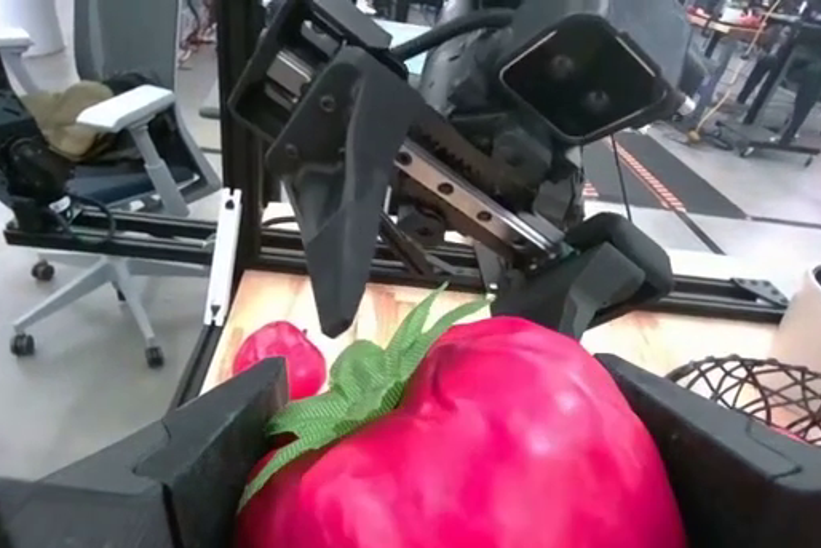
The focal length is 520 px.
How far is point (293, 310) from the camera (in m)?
0.590
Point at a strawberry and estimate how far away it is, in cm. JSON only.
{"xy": [467, 456], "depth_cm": 6.1}
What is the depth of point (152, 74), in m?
1.409
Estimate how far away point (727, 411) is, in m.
0.077
